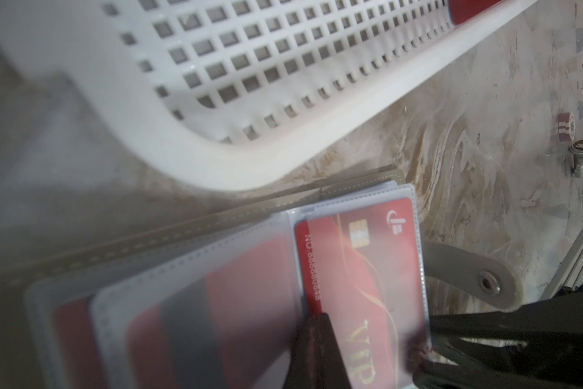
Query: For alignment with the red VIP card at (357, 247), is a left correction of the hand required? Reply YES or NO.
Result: NO
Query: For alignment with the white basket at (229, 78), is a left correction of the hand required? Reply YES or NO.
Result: YES
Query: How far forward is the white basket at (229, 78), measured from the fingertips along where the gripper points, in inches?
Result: 1.1
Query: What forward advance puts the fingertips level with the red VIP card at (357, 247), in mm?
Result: 16
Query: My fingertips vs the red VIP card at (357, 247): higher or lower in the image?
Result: lower
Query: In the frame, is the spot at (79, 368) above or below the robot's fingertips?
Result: below
